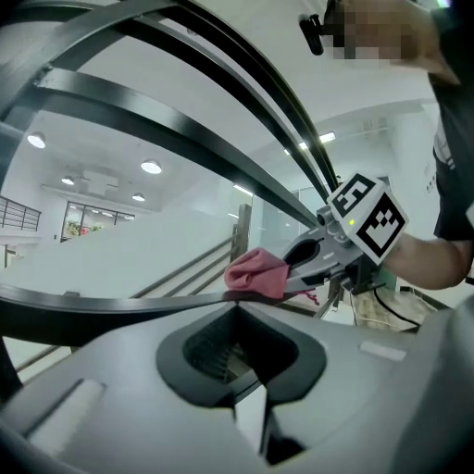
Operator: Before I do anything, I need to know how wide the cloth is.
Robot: Approximately 6.0 cm
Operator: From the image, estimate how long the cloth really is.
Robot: Approximately 8.4 cm
